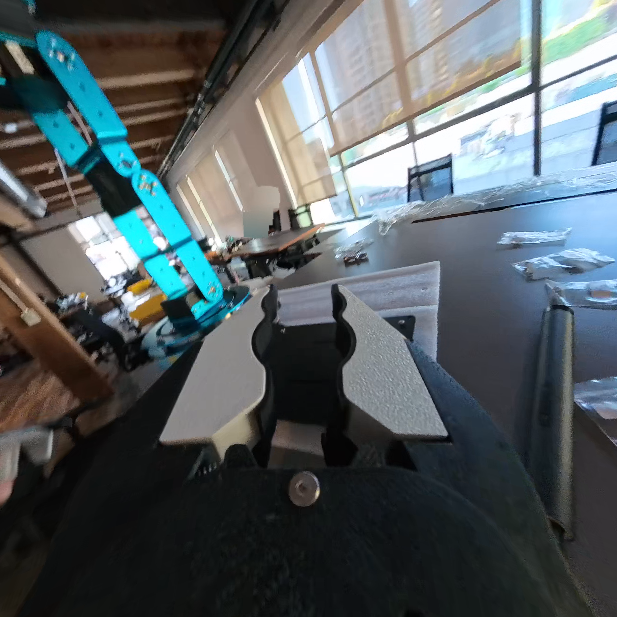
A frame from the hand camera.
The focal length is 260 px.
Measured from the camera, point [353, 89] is 346.7 cm away.
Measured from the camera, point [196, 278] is 25.5 cm away.
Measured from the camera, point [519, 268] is 27.4 cm away.
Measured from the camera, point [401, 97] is 316.0 cm away.
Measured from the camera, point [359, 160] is 397.4 cm away.
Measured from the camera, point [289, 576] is 4.0 cm away.
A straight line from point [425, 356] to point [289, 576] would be 6.8 cm long.
